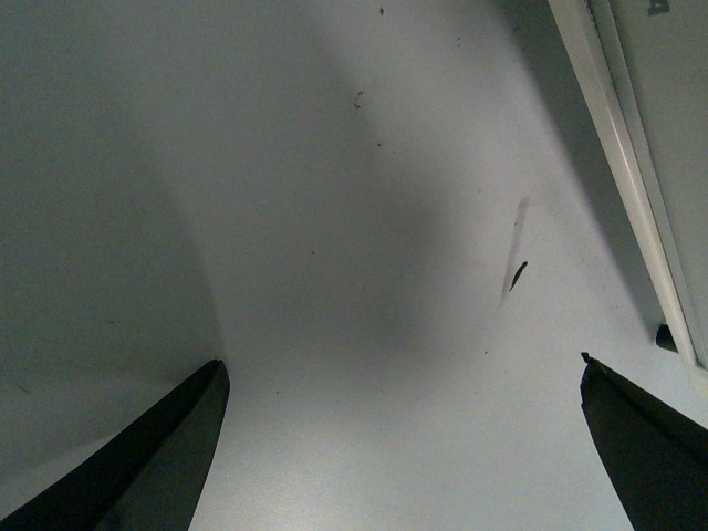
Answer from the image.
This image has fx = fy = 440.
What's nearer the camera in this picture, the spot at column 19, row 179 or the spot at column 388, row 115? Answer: spot at column 19, row 179
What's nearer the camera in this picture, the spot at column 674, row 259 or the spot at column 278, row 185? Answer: spot at column 278, row 185
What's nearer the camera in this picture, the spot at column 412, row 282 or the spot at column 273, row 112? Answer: spot at column 273, row 112
